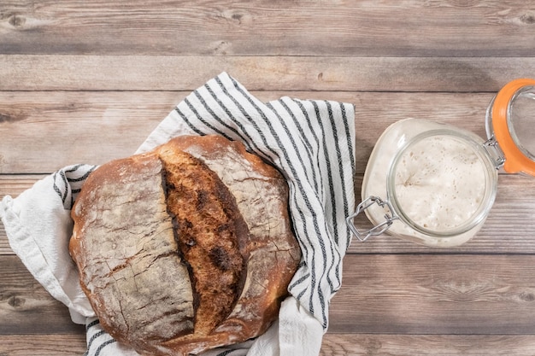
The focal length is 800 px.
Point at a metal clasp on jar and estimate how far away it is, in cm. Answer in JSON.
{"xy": [376, 228], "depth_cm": 74.4}
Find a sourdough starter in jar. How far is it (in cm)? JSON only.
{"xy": [431, 182], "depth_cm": 71.3}
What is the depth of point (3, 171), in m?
0.80
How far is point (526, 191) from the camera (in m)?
0.82
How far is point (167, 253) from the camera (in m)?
0.67
